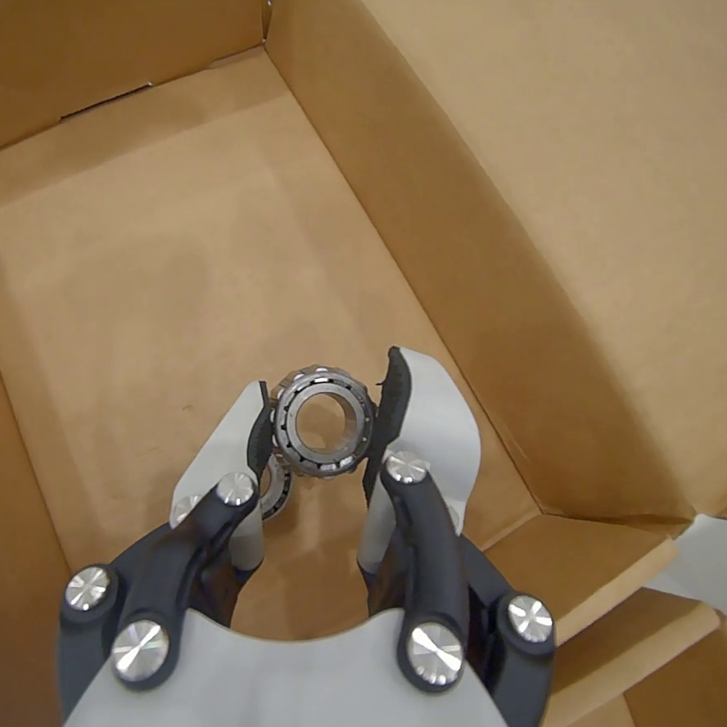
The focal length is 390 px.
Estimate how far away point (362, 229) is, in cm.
19.9
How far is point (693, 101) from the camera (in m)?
0.124
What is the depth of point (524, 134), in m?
0.135
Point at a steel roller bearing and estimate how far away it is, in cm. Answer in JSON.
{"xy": [313, 381], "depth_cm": 12.0}
